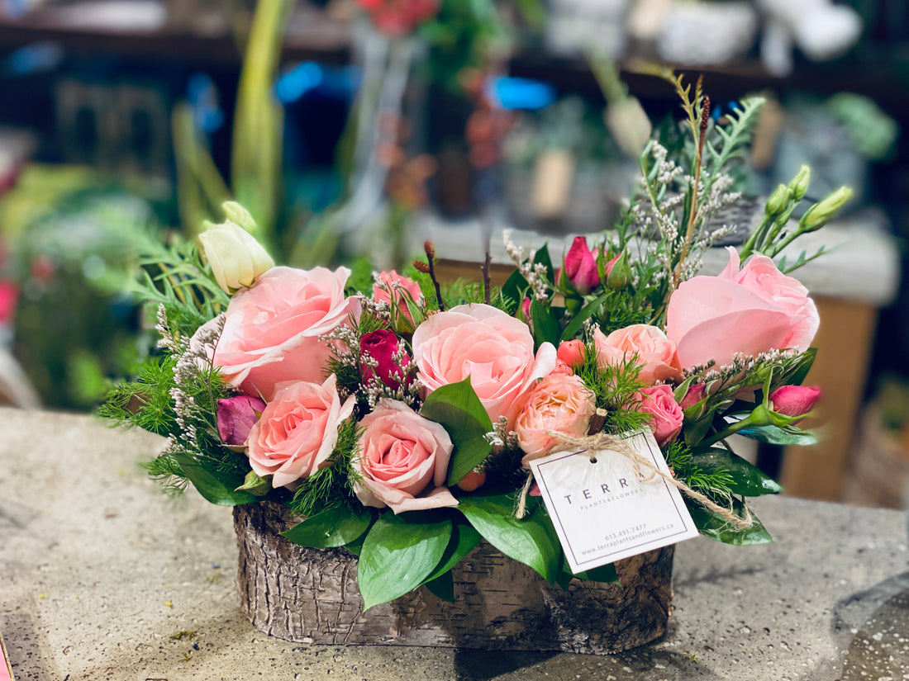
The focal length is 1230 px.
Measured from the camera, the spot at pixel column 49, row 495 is 79.3cm away.
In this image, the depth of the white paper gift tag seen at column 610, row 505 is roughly 57.7cm.
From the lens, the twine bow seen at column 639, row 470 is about 57.5cm away.
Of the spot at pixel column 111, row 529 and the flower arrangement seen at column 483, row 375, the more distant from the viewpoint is the spot at pixel column 111, row 529.
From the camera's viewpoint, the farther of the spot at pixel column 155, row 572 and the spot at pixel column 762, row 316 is the spot at pixel column 155, row 572.
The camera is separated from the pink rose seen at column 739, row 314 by 57.1cm.
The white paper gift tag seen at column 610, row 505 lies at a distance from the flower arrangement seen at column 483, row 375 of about 8.6cm.
